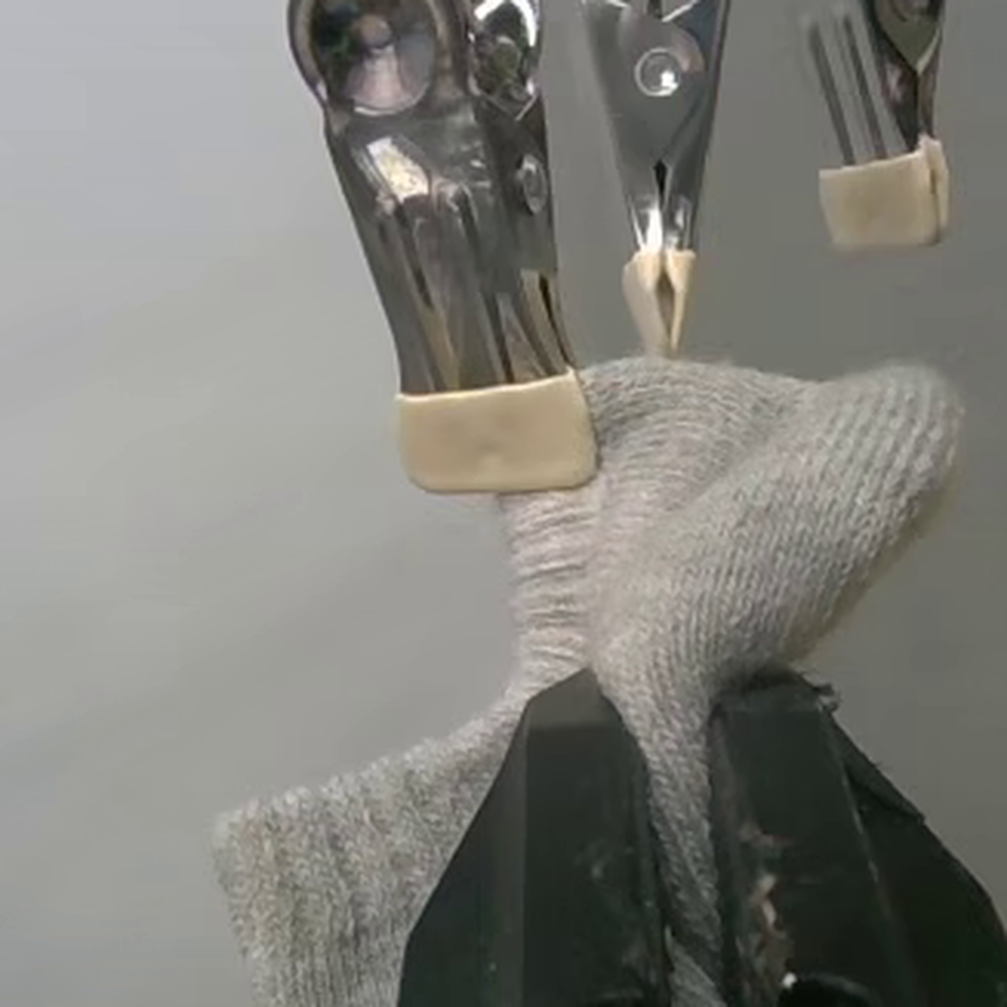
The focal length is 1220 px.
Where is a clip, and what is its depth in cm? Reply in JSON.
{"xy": [466, 423], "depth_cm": 11.5}
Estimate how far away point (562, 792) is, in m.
0.079
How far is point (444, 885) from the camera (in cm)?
8.0
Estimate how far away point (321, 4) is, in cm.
10.7
